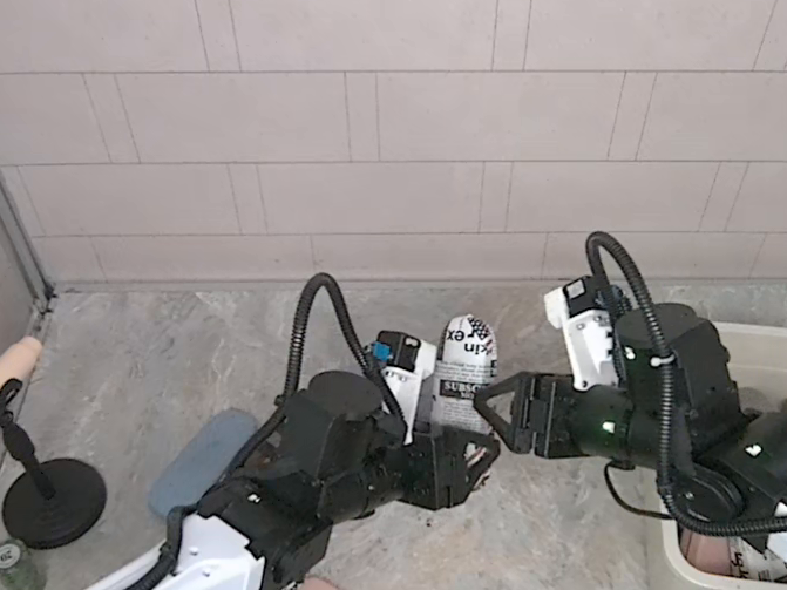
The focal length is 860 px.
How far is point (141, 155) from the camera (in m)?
1.101
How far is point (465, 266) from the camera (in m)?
1.254
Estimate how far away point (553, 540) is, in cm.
97.4
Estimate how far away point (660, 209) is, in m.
1.178
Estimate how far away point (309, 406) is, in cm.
61.1
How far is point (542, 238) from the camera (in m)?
1.210
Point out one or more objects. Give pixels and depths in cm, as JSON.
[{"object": "black microphone stand", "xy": [46, 507], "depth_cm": 96.5}, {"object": "green small object", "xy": [19, 568], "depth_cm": 87.3}]
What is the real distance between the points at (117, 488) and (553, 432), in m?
0.573
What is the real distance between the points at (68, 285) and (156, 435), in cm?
32.1
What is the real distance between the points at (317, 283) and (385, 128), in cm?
49.5
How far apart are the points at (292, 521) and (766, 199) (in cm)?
84.9
